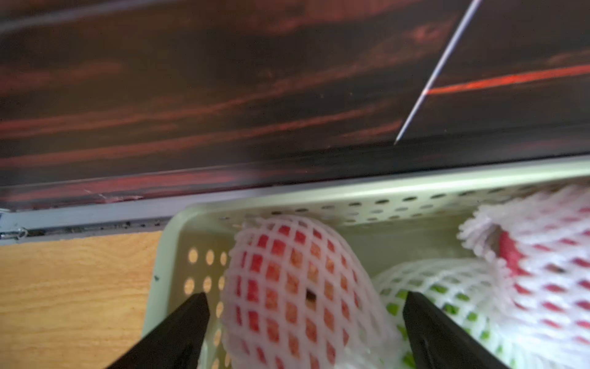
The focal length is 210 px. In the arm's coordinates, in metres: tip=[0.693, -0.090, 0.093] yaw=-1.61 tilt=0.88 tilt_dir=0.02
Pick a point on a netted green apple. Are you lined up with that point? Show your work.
Netted green apple: at (446, 283)
Going straight down, the gripper lands at: (302, 303)
Gap right in the image: about 0.074 m
Gap up in the image: about 0.007 m
Image right, in the arm's axes = (cos(yaw), sin(yaw)) = (cos(-1.61), sin(-1.61)) = (-0.039, -0.999)
Image up, in the arm's axes = (-sin(yaw), cos(yaw)) = (0.999, -0.039)
Move = gap right * image right + gap up * image up = 0.074 * (-0.039, -0.999) + 0.007 * (0.999, -0.039) = (0.004, -0.074) m
New position = tip + move = (0.693, -0.090) + (0.004, -0.074) = (0.697, -0.164) m
Length of the move = sqrt(0.004^2 + (-0.074)^2) = 0.074 m
Lined up (within 0.02 m)? 0.074 >= 0.02, so no
